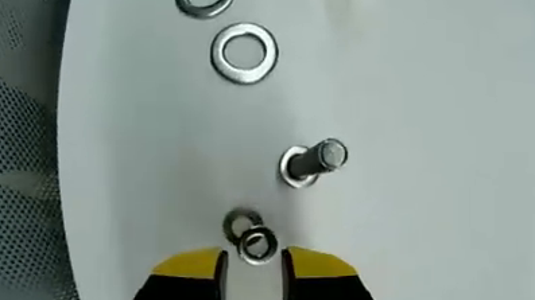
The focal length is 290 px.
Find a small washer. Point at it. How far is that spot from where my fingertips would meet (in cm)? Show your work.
Where the fingertips would meet: at (265, 241), depth ≈ 12.8 cm
Small washer: at (243, 77), depth ≈ 14.7 cm
Ahead = object depth − fingertip depth = 14.7 − 12.8 = 1.9 cm
Right of the fingertips ≈ -1.1 cm
Down from the fingertips ≈ -8.0 cm
Total distance = √(ahead² + right² + down²) = √(1.9² + (-1.1)² + (-8.0)²) = 8.3 cm
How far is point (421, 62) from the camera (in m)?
0.15
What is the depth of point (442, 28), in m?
0.16
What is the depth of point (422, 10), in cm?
16.0
